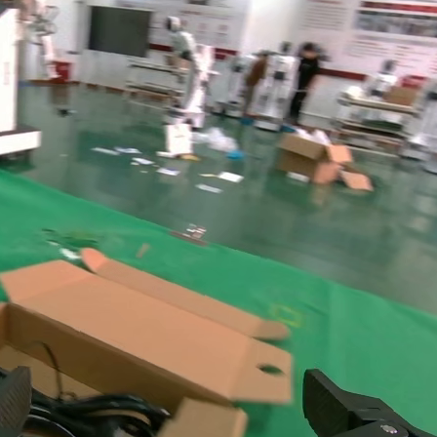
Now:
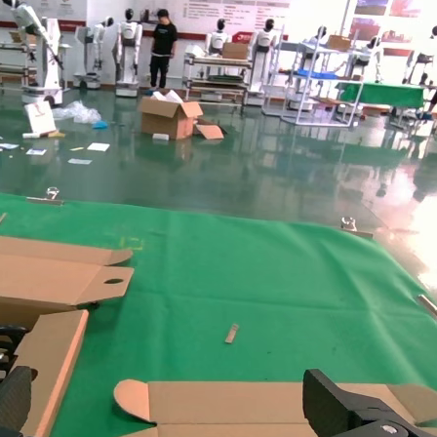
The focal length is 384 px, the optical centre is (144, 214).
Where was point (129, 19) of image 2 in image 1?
[284, 53]
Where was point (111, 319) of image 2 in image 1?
[260, 418]
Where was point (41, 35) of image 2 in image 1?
[193, 61]
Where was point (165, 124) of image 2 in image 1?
[303, 164]
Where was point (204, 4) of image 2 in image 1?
[372, 42]
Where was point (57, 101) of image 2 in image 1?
[196, 125]
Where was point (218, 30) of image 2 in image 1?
[384, 72]
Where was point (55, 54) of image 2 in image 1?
[203, 79]
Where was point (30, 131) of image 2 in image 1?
[166, 150]
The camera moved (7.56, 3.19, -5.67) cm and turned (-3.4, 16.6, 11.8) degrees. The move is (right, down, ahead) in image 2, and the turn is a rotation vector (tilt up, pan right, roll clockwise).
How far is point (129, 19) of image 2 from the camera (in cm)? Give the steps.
Match in image 1: (284, 53)
Lens distortion: small
Corrected for the turn = (284, 53) rotated by (3.4, -16.6, -11.8) degrees = (133, 20)
Shift in x = 133 - 129 = 4 px, too small to triangulate
Depth ≈ 539.5 cm
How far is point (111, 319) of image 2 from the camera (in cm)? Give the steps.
Match in image 1: (260, 418)
Lens distortion: small
Corrected for the turn = (260, 418) rotated by (3.4, -16.6, -11.8) degrees = (178, 365)
Shift in x = 178 - 111 = 67 px
Pixels from centre = 178 - 144 = 34 px
Depth = (focal length * move right - pixels from centre * move ahead) / shift = (384 * 7.56 - 34 * (-5.67)) / 67 = (2903.04 - (-192.78)) / 67 = 3095.82 / 67 = 46.2 cm
